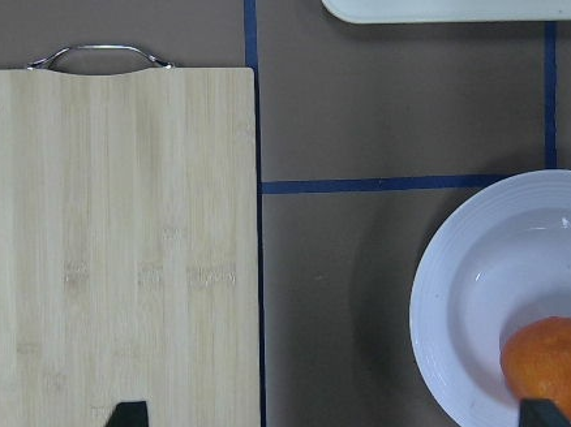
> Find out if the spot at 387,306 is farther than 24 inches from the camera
No.
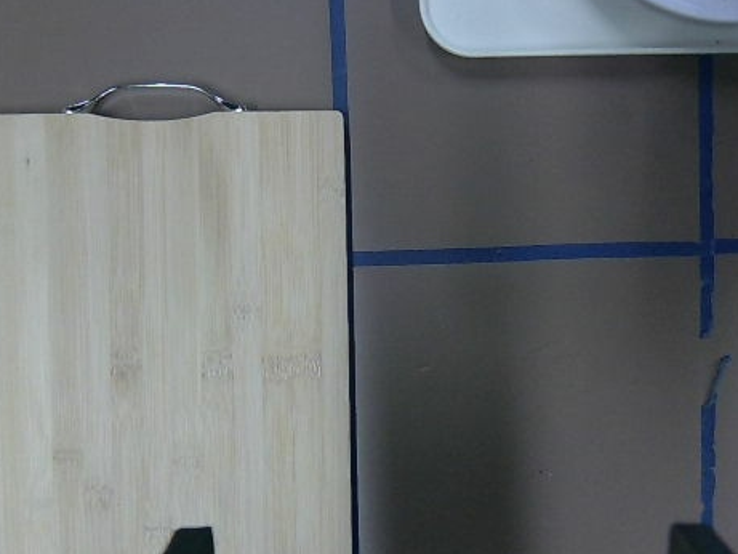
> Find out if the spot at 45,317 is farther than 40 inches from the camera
No.
